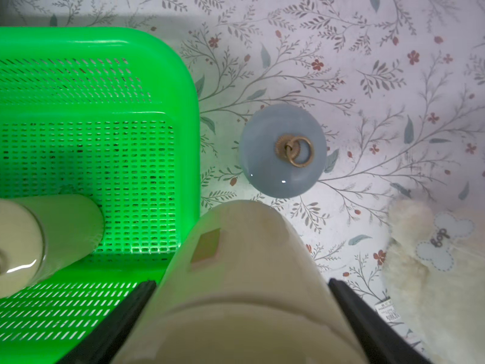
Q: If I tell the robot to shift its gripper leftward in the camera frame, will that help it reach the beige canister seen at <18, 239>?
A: Yes
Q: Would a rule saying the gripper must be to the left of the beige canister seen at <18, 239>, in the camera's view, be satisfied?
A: No
